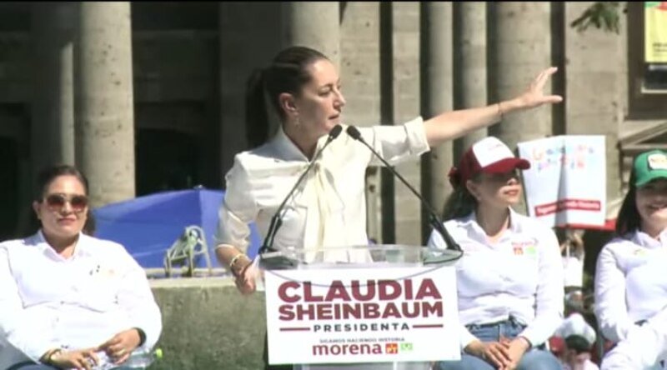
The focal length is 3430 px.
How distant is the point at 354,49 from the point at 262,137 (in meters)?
51.6

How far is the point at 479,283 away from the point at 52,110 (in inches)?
1665

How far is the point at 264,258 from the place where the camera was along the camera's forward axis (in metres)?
11.9

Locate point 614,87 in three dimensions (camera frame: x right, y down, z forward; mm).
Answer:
(5283, -1839, 64312)

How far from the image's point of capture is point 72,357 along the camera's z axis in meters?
14.6

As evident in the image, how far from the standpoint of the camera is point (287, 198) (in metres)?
12.6

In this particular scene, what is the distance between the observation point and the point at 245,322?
1944 cm

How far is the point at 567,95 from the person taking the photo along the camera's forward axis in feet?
209

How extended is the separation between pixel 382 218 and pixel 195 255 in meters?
36.2

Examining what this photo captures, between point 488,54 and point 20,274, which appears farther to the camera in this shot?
point 488,54

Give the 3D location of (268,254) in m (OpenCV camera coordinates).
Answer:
(-0.23, 0.24, 11.95)

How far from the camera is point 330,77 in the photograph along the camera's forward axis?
13016 millimetres

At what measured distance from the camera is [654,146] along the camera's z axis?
2522 inches

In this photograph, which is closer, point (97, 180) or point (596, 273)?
point (596, 273)

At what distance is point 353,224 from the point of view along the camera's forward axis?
1315cm

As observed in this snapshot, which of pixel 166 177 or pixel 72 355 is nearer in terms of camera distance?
pixel 72 355

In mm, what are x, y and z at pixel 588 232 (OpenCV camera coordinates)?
(3739, 704, 50281)

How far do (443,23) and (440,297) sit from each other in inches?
2083

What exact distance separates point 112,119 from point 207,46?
59.8 feet

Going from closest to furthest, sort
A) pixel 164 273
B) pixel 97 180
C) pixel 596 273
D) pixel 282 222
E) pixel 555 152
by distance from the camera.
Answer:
pixel 282 222, pixel 596 273, pixel 164 273, pixel 555 152, pixel 97 180

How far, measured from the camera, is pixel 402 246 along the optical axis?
39.9 feet

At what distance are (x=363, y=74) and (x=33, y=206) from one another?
162ft

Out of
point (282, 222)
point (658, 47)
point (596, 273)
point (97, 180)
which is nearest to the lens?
point (282, 222)
